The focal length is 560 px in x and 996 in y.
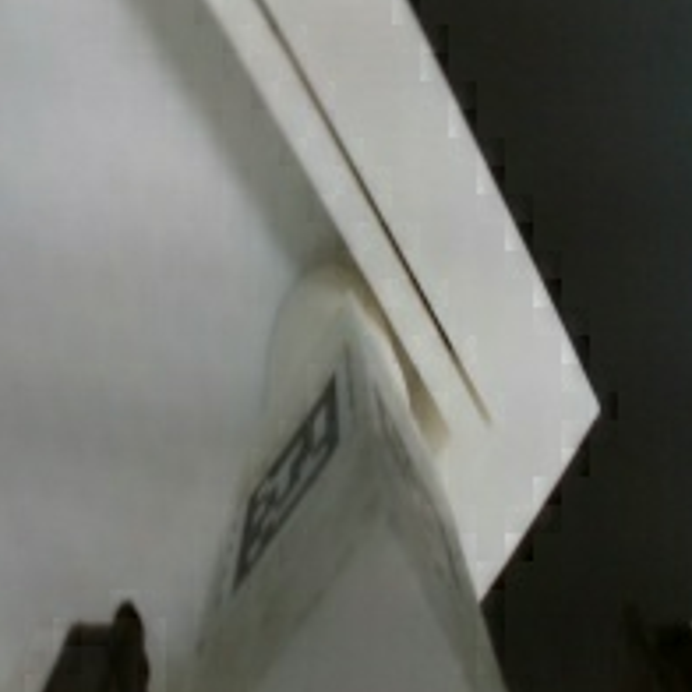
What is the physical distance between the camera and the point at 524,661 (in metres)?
0.187

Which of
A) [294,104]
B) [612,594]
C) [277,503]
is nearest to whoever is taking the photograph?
[277,503]

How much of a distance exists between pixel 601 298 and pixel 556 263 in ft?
0.054

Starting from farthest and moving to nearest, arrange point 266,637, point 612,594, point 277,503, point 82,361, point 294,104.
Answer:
point 612,594, point 82,361, point 294,104, point 277,503, point 266,637

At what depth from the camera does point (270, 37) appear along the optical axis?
109 millimetres

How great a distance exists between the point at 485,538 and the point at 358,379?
0.211ft

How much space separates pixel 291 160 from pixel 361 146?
29 mm

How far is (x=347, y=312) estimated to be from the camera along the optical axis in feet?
0.403

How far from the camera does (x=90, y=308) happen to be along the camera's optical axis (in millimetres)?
140

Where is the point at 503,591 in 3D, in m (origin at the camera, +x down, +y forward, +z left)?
(0.045, 0.180, -0.051)

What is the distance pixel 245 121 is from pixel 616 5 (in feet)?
0.320

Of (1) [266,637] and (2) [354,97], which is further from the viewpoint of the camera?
(2) [354,97]

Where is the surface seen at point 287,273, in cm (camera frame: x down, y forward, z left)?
(-1.1, 14.5, 1.5)

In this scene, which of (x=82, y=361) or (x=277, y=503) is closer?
(x=277, y=503)

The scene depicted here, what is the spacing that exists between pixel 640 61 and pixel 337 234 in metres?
0.086

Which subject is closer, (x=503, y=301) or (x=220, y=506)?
(x=503, y=301)

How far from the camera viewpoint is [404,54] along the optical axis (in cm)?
11.4

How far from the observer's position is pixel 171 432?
5.88 inches

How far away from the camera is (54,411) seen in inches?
5.67

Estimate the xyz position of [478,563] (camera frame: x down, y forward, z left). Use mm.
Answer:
(31, 141, -33)

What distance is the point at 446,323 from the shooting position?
0.416 ft

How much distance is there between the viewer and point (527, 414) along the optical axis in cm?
13.4

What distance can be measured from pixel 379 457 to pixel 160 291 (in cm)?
9.2
